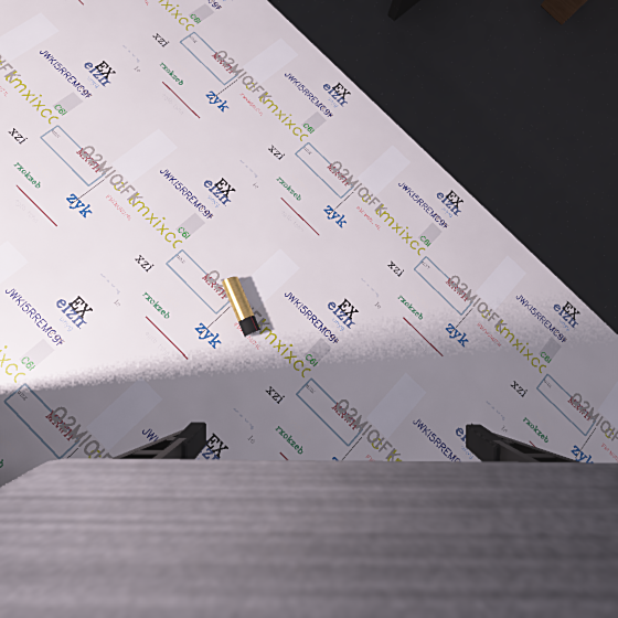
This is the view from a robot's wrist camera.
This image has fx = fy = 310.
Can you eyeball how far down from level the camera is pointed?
roughly 79°

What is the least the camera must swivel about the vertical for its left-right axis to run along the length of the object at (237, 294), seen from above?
roughly 66°

